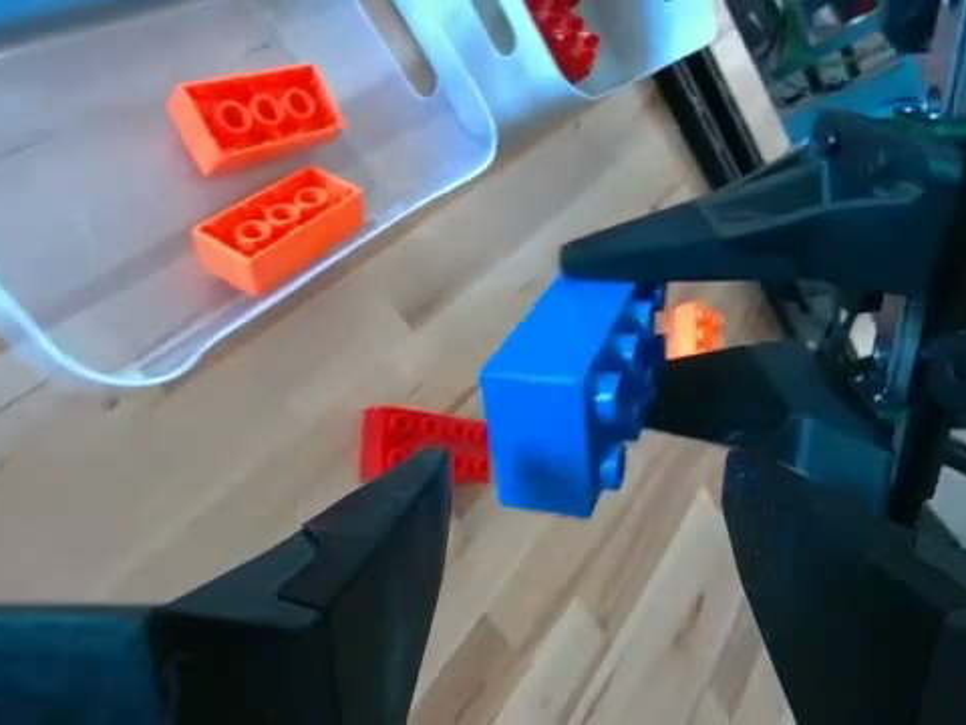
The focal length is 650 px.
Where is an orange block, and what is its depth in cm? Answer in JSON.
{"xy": [264, 240], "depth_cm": 26.3}
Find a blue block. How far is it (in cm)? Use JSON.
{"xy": [568, 373], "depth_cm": 13.3}
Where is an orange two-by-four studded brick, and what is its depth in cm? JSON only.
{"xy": [693, 325], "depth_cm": 48.2}
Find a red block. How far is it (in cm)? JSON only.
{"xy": [399, 429], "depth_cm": 30.4}
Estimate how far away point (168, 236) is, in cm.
26.9
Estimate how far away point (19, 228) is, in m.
0.235
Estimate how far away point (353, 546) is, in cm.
7.0
